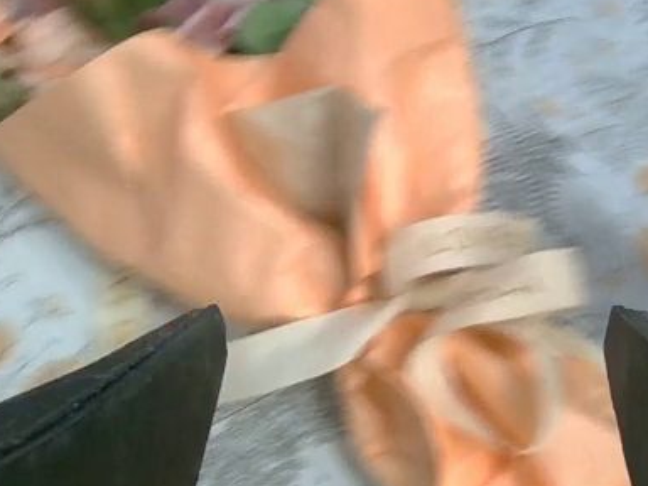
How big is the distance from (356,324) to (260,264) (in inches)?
1.87

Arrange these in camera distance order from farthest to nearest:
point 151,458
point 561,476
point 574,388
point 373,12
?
point 373,12
point 574,388
point 561,476
point 151,458

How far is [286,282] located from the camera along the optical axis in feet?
1.023

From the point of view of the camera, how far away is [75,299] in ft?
1.183

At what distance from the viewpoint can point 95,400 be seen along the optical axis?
0.099 metres

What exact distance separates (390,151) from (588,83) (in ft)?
0.712

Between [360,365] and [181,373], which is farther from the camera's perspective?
[360,365]

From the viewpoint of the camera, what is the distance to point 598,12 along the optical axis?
497mm

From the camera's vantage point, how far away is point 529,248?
1.042 ft

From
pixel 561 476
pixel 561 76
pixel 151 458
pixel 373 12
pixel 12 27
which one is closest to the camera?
pixel 151 458

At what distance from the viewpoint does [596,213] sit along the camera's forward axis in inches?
16.43

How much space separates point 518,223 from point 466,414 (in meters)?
0.090

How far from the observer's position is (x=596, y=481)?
0.282 metres

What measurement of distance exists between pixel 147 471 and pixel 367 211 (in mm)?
203

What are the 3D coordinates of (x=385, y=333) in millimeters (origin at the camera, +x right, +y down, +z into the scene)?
(27, 38, 308)

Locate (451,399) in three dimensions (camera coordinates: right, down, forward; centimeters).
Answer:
(5.2, 6.3, 29.0)

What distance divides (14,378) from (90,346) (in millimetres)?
33

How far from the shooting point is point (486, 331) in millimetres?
303

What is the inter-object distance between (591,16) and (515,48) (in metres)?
0.074

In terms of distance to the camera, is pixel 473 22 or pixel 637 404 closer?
pixel 637 404

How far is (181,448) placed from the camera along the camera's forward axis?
0.420 feet

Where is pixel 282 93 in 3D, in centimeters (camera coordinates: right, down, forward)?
(-1.8, -7.0, 34.8)

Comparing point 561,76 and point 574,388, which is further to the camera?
point 561,76
